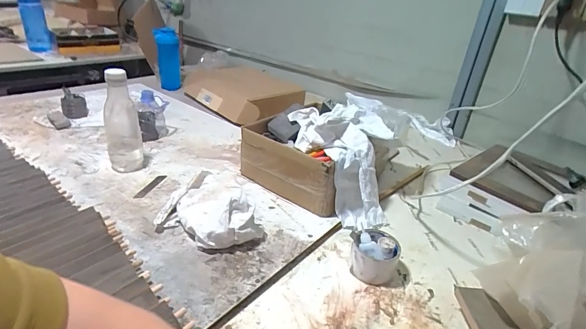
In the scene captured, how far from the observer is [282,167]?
75.3cm

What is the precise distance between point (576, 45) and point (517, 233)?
0.63 metres

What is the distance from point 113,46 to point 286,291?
2.55m

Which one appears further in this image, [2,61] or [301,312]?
[2,61]

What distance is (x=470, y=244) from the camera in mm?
697

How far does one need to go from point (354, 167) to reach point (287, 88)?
52.2 centimetres

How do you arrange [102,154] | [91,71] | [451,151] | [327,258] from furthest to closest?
[91,71], [451,151], [102,154], [327,258]

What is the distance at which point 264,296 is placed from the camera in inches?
21.62

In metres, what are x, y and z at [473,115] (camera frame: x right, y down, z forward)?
(0.521, -0.142, 0.996)

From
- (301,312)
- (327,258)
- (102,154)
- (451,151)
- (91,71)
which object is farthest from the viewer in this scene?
(91,71)

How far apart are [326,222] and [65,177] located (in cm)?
60.5

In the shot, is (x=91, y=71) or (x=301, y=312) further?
(x=91, y=71)

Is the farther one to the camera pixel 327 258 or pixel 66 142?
pixel 66 142

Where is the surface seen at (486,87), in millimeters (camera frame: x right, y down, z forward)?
(535, -213, 956)

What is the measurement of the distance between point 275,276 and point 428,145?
2.302 ft

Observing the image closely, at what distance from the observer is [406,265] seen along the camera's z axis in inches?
24.96

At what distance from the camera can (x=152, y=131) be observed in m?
1.05

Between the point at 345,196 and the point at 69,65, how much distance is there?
2231 mm

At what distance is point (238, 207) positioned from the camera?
2.036ft

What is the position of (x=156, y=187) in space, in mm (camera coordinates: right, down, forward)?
(-307, 52, 775)

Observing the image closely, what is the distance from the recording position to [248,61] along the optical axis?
207.6 centimetres

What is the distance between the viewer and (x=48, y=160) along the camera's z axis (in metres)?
0.86

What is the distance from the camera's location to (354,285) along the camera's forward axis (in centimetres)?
58.6
